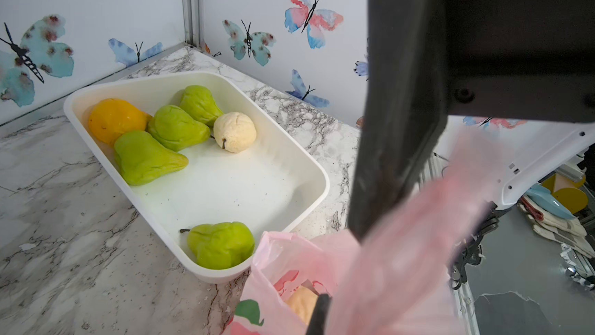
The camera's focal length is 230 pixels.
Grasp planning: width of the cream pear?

0.072m

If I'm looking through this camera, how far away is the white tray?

0.455m

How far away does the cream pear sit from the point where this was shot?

0.408m

